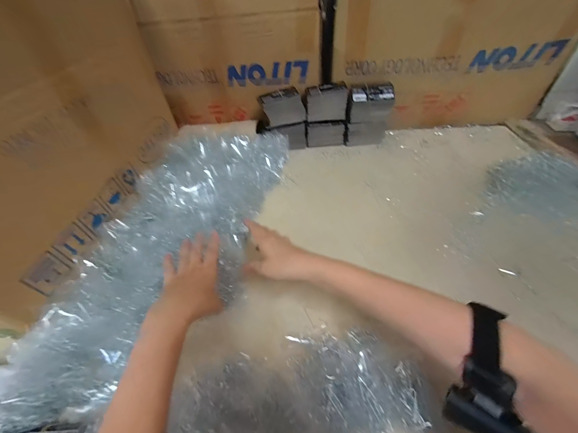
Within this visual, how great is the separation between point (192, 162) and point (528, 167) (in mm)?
739

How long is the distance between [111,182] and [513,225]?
788 millimetres

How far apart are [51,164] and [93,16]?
0.293m

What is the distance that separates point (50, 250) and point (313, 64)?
2.201ft

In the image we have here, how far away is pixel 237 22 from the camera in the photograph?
0.571 metres

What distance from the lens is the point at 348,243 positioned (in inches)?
20.32

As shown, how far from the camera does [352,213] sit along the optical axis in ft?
1.812

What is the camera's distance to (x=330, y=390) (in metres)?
0.284

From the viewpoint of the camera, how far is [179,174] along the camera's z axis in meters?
0.572

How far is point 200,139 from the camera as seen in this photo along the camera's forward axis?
67.1 cm

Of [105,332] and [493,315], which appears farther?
[105,332]

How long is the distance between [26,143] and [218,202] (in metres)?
0.284

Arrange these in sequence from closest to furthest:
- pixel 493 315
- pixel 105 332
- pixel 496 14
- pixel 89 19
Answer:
pixel 493 315 < pixel 105 332 < pixel 89 19 < pixel 496 14

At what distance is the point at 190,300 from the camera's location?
0.276 metres

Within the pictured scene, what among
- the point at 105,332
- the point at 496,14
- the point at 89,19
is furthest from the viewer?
the point at 496,14

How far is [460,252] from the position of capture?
1.452 feet

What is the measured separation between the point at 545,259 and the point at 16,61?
0.855 m

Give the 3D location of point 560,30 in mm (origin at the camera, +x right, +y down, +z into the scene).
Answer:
(625, -428, 563)

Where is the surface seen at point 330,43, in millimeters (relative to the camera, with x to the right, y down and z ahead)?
(103, -435, 615)

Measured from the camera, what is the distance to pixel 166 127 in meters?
0.675

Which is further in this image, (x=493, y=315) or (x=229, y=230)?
(x=229, y=230)

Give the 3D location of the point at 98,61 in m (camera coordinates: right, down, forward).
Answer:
(-0.359, -0.292, 0.460)

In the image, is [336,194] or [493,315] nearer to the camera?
[493,315]
